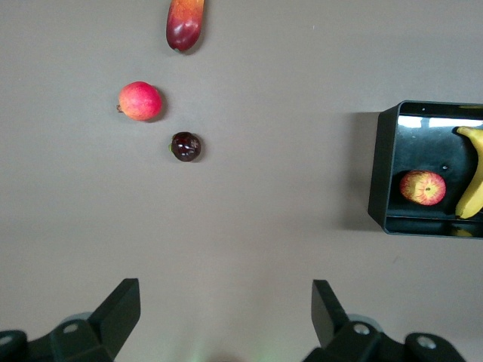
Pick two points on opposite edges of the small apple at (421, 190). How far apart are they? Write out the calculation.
True size ≈ 6.7 cm
Edges: (417, 203), (428, 170)
Size in pixels = sqrt((428 - 417)^2 + (203 - 170)^2) = 35 px
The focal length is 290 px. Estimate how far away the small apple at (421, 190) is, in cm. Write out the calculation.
Distance = focal length * true size / size in pixels = 290 * 6.7 / 35 = 55.5 cm
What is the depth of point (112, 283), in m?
0.680
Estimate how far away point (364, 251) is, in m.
0.650
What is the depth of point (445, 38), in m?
0.582
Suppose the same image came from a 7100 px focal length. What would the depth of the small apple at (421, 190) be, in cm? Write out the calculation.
Distance = focal length * true size / size in pixels = 7100 * 6.7 / 35 = 1359.1 cm
